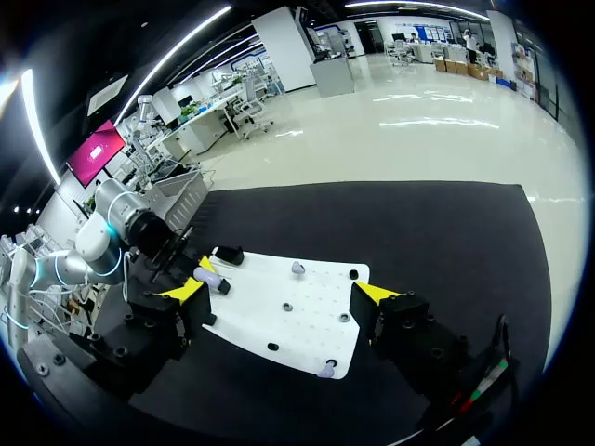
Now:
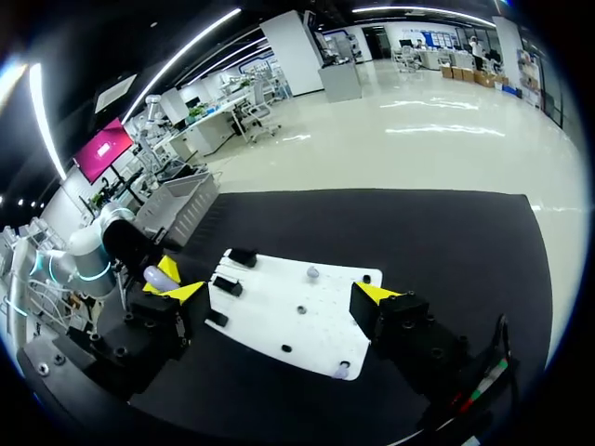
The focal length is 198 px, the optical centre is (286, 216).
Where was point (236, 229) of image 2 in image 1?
[224, 227]
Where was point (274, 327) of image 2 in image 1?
[260, 325]
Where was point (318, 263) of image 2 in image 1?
[305, 259]
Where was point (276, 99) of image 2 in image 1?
[268, 96]
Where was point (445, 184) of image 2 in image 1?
[439, 176]
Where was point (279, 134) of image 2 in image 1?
[271, 130]
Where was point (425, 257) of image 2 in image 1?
[415, 251]
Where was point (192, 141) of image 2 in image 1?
[185, 140]
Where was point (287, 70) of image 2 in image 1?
[279, 66]
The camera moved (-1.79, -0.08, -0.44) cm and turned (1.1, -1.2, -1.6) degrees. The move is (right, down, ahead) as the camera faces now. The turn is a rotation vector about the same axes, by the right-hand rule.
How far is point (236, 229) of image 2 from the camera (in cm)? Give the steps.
In image 1: (224, 227)
Lens distortion: small
With the camera's turn undone = (224, 227) rotated by (-1.1, 1.2, 1.6) degrees = (228, 229)
Shift in x = 228 − 236 = -8 px, too small to triangulate
Depth ≈ 44.2 cm
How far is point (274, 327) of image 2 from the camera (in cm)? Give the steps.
In image 1: (260, 325)
Lens distortion: too large to triangulate
Depth ≈ 25.1 cm
